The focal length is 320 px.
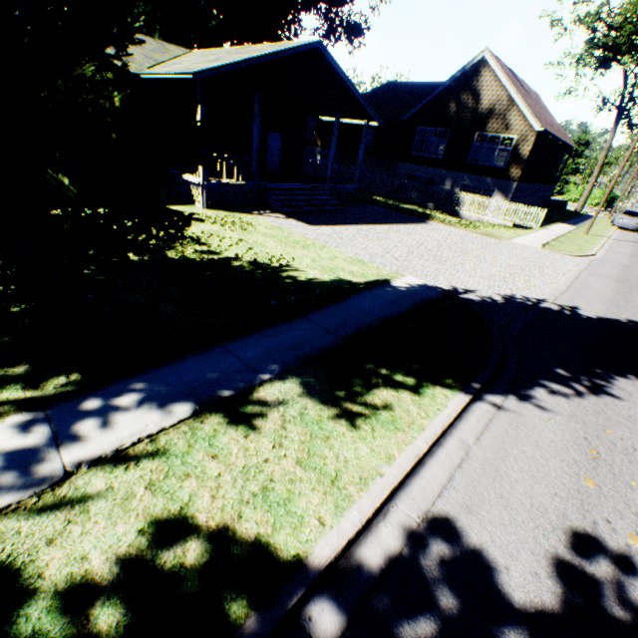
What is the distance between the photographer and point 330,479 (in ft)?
10.7

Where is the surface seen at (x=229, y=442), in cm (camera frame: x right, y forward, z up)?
(-98, 350, -135)

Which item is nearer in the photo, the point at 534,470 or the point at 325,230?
the point at 534,470

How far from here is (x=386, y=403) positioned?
439cm

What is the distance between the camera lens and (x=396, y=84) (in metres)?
36.8

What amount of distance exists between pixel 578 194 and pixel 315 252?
203ft

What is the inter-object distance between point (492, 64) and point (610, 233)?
597 inches

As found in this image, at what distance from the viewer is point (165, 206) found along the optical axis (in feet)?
13.5

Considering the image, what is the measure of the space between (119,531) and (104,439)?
3.48 feet

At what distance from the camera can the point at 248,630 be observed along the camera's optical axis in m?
2.20

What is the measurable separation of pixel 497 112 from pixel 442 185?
595cm

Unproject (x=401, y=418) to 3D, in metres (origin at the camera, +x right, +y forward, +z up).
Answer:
(1.08, 4.18, -1.30)

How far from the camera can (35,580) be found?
2.28 meters

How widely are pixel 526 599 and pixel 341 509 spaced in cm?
167

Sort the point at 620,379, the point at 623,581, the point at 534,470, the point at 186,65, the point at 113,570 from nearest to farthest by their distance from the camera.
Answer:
the point at 113,570 < the point at 623,581 < the point at 534,470 < the point at 620,379 < the point at 186,65

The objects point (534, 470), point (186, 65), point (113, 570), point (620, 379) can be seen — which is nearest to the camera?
point (113, 570)

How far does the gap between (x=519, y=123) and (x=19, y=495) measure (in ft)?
97.9

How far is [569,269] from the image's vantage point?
1280 centimetres

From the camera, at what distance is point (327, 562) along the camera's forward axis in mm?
2627

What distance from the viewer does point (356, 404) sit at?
4297 millimetres

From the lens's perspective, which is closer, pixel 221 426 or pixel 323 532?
pixel 323 532

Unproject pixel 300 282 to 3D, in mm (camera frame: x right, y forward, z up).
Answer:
(-461, 7969, 909)
